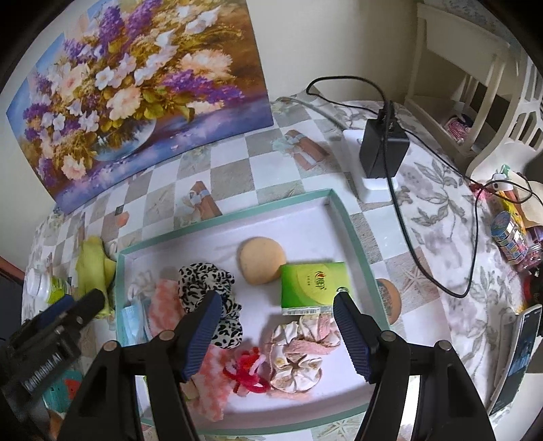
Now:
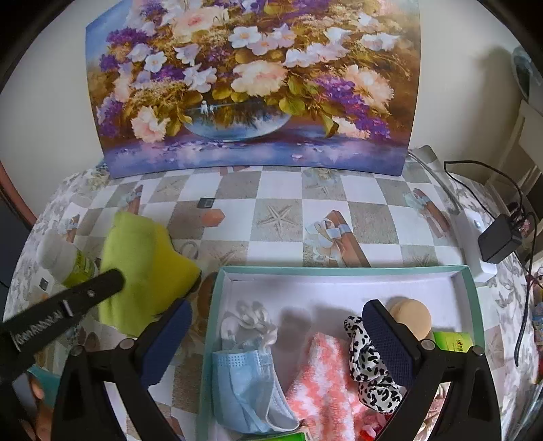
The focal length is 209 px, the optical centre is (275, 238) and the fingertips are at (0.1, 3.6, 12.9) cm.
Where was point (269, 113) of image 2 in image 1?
[141, 125]
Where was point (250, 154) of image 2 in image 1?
[142, 159]
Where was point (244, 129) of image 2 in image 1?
[131, 144]
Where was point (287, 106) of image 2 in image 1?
[150, 113]
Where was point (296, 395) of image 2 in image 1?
[151, 327]
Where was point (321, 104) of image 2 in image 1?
[173, 99]
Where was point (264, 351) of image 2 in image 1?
[137, 300]
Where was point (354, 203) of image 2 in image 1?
[215, 168]
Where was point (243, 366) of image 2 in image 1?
[133, 315]
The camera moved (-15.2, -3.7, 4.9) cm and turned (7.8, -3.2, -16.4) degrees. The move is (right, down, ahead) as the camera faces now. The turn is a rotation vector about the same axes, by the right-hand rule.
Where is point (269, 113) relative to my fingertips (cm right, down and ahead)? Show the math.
In image 1: (141, 125)
Lens distortion: too large to triangulate
Depth by eye ≈ 26.5 cm
Right of the camera ≈ -0.9 cm
Down from the camera ≈ -18.3 cm
Offset = (right, down, depth) − fingertips = (-0.9, -18.3, 26.5) − (0.1, 3.6, 12.9) = (-1.0, -21.9, 13.6) cm
Would closing now pinch that exact spot? no
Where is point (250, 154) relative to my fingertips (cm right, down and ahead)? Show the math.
In image 1: (142, 159)
Lens distortion: too large to triangulate
Depth by eye ≈ 31.3 cm
Right of the camera ≈ -3.9 cm
Down from the camera ≈ -13.6 cm
Offset = (right, down, depth) − fingertips = (-3.9, -13.6, 31.3) − (0.1, 3.6, 12.9) = (-4.0, -17.2, 18.4) cm
Would closing now pinch that exact spot? no
